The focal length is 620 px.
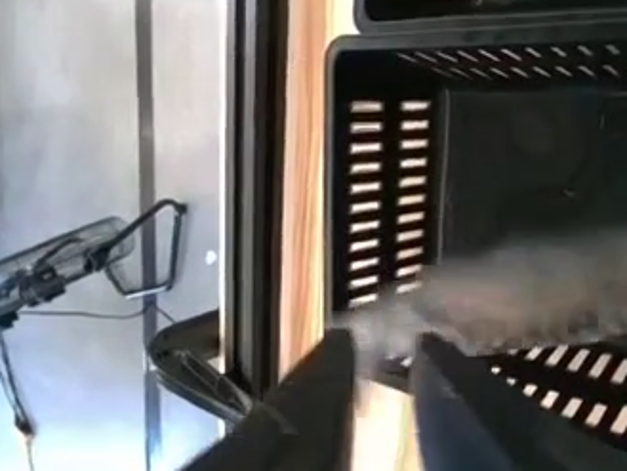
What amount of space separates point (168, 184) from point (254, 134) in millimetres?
1524

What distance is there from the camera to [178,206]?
1.721 meters

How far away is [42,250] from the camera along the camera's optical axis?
166.7cm

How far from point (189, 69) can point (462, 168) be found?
1.503 metres

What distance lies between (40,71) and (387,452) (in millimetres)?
2186

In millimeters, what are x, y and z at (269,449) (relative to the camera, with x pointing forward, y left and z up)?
(64, 5, -22)

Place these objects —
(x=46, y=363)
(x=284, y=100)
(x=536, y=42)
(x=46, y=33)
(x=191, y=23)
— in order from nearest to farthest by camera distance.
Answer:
(x=536, y=42), (x=284, y=100), (x=191, y=23), (x=46, y=33), (x=46, y=363)

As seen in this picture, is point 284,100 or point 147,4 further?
point 147,4

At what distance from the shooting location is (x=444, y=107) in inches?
9.40

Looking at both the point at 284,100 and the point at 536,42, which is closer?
the point at 536,42

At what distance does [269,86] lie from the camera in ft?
0.954

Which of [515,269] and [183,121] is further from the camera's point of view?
[183,121]

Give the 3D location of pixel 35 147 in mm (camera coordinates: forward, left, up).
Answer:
(2231, 989, 311)

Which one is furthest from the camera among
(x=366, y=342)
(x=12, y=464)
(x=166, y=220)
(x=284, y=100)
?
(x=12, y=464)

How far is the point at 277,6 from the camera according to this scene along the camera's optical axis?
11.07 inches

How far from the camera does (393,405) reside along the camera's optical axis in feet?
0.905

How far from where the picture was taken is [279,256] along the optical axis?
305 mm

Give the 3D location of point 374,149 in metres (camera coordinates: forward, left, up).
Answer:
(0.224, -0.022, 0.031)

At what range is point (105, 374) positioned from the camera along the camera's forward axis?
7.003ft

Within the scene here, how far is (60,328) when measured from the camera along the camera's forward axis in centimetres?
230.3

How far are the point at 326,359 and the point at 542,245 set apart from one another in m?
0.155

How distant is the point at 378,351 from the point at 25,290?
150.3cm

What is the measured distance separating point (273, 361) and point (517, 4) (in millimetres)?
198
